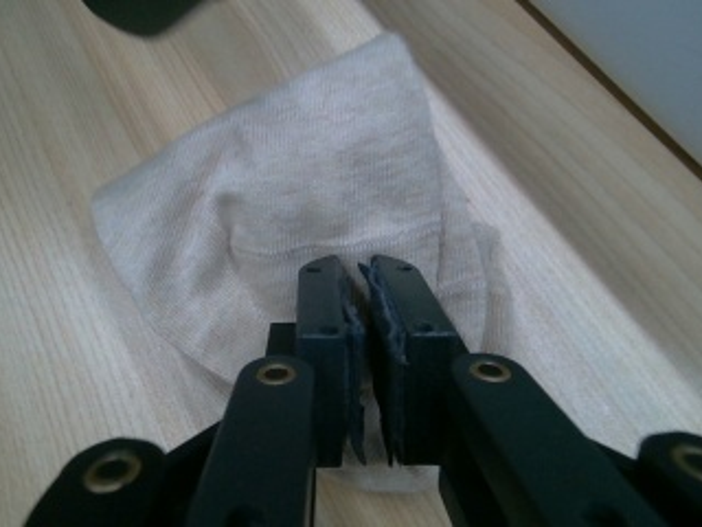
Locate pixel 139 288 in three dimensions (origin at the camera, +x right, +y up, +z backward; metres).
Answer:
(-0.046, -0.005, -0.100)

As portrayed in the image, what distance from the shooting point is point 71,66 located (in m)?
0.158

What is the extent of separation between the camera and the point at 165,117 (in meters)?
0.152

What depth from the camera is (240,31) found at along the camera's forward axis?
0.164 metres

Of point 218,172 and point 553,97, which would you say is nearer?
point 218,172

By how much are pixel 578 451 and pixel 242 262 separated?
2.65 inches

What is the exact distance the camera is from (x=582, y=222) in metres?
0.141

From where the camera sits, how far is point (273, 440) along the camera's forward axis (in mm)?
52

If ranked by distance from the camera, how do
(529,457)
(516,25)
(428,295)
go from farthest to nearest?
(516,25), (428,295), (529,457)

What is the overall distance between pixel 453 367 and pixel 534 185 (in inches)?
3.80

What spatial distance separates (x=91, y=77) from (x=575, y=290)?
16.8 centimetres

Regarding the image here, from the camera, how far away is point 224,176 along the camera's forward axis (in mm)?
99

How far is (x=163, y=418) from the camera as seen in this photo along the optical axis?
12.0 centimetres

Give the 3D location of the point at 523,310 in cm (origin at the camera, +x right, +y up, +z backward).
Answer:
(4.6, -1.3, -13.2)

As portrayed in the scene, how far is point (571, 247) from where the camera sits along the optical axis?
0.455 feet

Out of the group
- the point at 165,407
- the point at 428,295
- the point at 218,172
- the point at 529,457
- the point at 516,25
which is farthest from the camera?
the point at 516,25

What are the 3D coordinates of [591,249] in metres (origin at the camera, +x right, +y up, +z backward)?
(0.067, 0.004, -0.139)

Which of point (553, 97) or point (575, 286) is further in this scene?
point (553, 97)

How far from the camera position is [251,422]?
0.181ft

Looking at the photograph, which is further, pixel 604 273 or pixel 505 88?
pixel 505 88

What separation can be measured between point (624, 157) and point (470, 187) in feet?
0.155

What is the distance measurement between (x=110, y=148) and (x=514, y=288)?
0.427ft

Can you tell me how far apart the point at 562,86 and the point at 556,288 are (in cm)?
6.8
